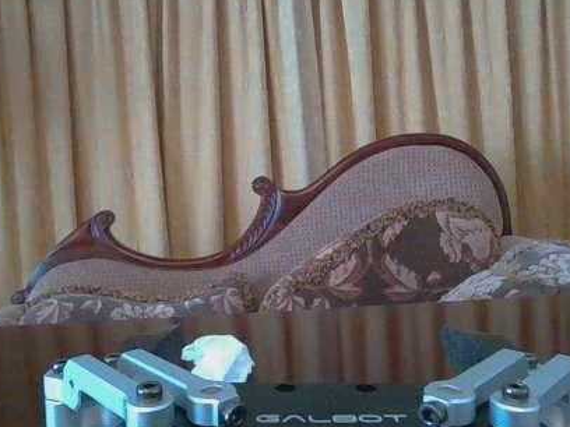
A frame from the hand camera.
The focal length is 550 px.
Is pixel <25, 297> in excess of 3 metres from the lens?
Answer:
nope
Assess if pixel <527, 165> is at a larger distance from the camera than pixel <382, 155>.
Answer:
yep
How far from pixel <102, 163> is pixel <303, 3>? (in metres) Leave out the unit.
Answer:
1.12
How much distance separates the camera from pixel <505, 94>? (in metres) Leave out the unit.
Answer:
2.29
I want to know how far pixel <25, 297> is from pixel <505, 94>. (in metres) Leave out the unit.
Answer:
2.03
